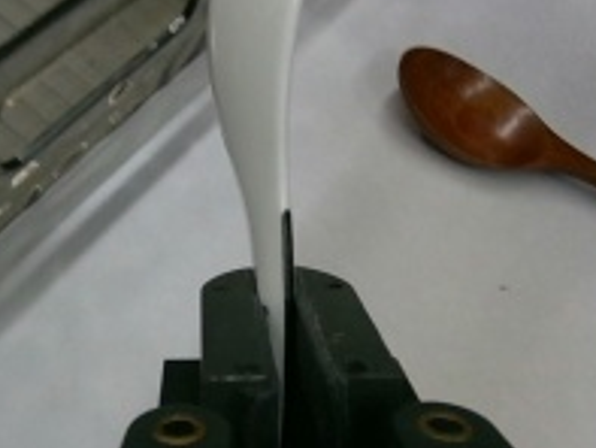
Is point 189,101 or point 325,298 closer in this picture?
point 325,298

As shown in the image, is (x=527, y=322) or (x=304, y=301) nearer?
(x=304, y=301)

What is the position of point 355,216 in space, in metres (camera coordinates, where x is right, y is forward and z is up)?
(0.019, 0.236, 0.002)

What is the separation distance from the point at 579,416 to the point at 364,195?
0.104 m

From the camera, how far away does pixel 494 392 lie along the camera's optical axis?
0.223 m

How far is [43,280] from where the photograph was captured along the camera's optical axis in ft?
0.622

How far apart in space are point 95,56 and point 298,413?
7.04 inches

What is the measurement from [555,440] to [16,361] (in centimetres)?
17.4

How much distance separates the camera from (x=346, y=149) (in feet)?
0.812

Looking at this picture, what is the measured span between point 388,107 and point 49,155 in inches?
5.28

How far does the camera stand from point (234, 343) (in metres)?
0.084

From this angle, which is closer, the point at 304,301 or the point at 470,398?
the point at 304,301

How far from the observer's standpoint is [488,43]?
296 mm

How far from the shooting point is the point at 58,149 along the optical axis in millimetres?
185

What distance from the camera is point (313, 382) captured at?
84mm

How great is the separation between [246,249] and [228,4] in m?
0.130

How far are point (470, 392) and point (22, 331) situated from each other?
144 millimetres

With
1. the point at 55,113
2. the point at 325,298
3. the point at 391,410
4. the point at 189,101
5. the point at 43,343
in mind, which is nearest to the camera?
the point at 391,410

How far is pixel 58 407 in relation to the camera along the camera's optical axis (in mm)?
175

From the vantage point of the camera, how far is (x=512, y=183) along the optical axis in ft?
0.872

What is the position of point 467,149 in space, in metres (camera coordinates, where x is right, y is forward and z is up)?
(0.060, 0.248, 0.026)

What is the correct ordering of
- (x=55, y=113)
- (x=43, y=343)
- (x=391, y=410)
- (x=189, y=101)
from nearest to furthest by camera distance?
(x=391, y=410)
(x=43, y=343)
(x=55, y=113)
(x=189, y=101)

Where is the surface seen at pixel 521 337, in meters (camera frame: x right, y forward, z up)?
(0.077, 0.236, -0.040)
